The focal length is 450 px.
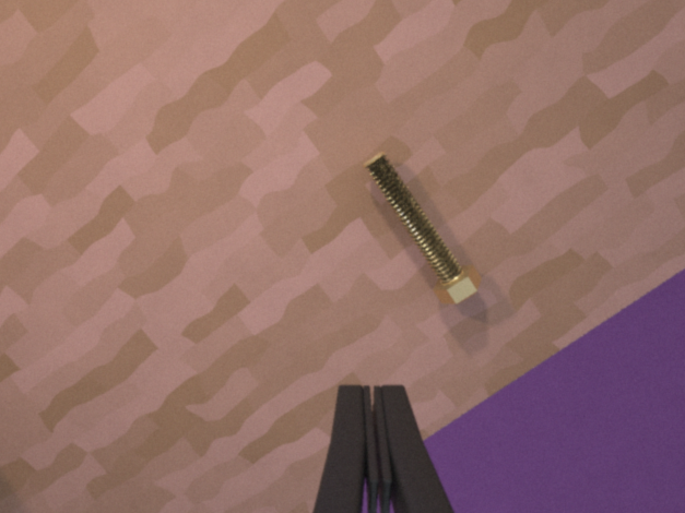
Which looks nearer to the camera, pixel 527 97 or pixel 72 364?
pixel 527 97

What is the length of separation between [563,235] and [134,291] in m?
0.346

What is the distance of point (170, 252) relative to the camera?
0.364 m

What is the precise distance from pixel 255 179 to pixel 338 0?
14.0 centimetres

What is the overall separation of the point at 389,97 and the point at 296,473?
33.0cm

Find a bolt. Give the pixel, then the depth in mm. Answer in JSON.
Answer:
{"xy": [424, 235], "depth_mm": 334}

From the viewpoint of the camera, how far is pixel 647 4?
1.042 feet

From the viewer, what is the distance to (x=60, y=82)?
0.335m

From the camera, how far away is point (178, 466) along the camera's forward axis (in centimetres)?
41.0

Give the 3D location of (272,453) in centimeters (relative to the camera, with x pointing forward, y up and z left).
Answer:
(40.6, -17.5, 6.2)

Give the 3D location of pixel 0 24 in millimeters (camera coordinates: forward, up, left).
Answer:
(326, 168, 247)

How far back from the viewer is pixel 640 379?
1.380m

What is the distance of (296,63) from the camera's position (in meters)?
0.330

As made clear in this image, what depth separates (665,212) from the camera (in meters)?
0.351

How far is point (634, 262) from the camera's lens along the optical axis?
14.19 inches

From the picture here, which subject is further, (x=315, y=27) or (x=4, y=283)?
(x=4, y=283)

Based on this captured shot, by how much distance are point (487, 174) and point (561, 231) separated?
0.245 ft

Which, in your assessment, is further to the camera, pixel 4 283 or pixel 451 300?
pixel 4 283
